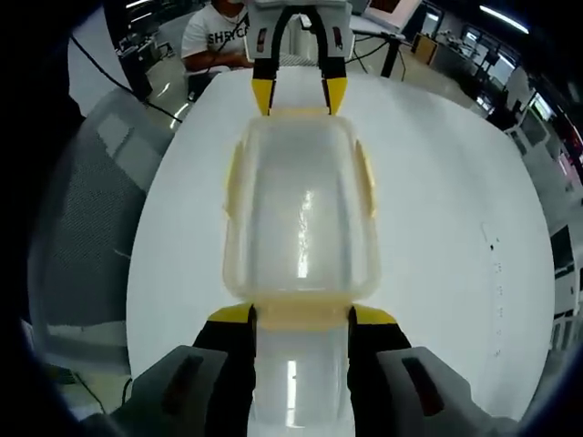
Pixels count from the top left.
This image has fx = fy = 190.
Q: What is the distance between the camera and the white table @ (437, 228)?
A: 223 millimetres
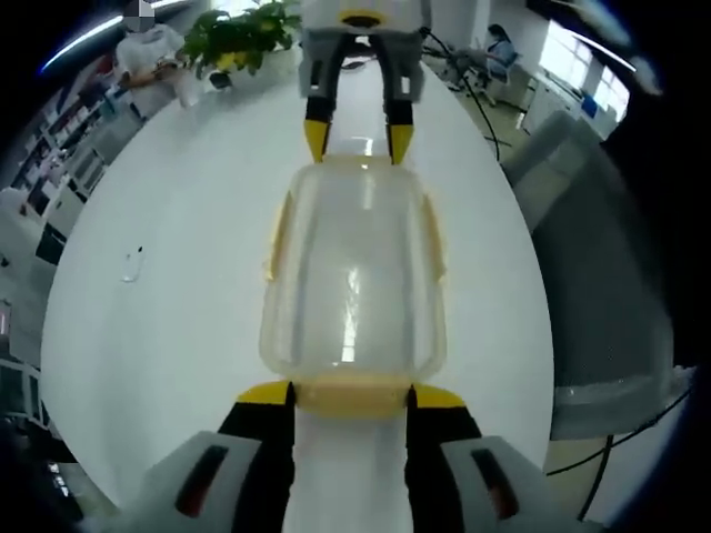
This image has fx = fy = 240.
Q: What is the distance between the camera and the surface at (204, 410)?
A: 179 millimetres
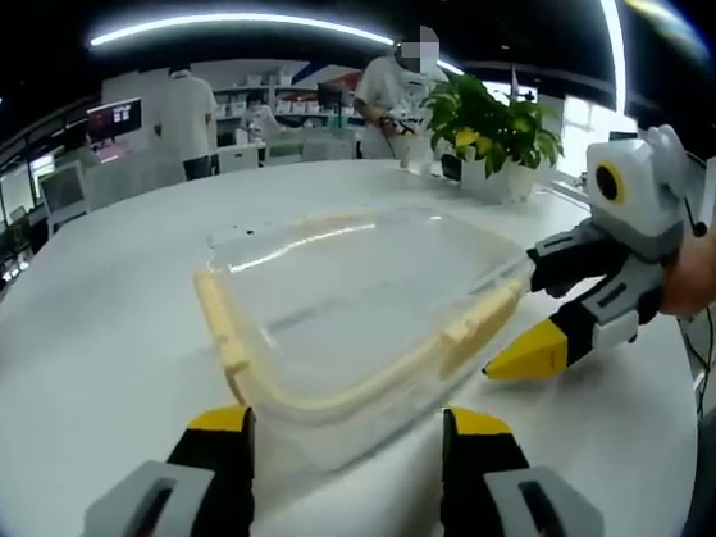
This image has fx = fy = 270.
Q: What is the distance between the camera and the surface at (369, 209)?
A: 440 millimetres
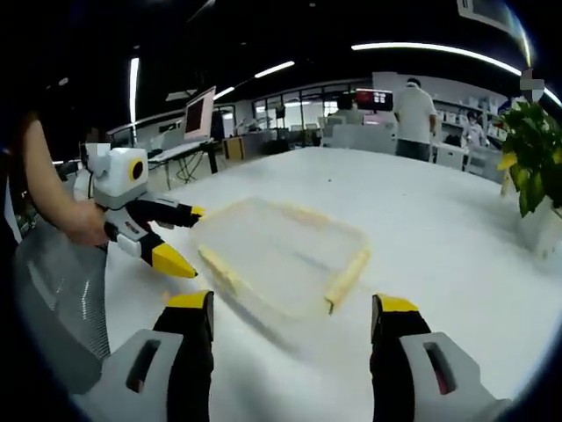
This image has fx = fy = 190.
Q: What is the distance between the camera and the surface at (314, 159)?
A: 801 millimetres
